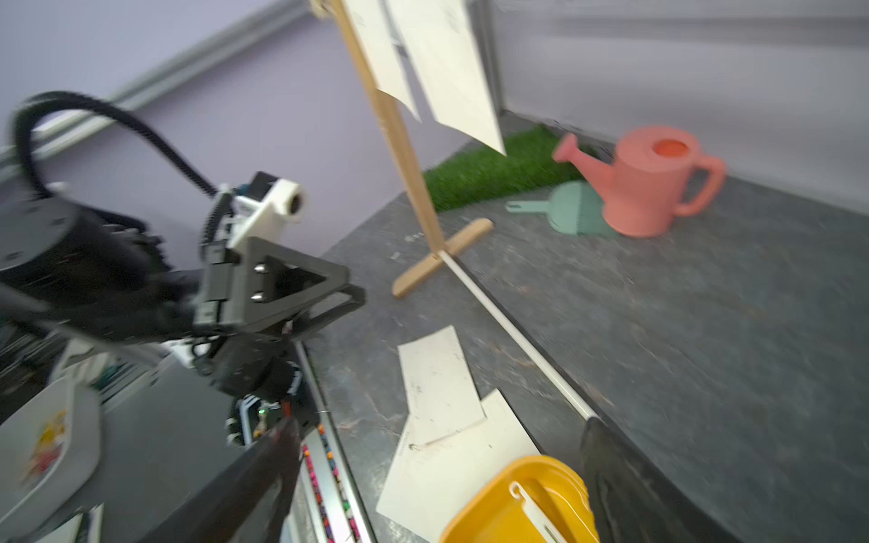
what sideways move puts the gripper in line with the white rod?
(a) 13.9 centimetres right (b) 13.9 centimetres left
a
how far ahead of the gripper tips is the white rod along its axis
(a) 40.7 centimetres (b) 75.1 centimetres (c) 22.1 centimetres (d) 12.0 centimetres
c
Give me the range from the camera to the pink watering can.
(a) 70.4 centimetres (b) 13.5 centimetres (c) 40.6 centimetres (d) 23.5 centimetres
c
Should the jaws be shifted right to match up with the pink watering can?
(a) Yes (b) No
a
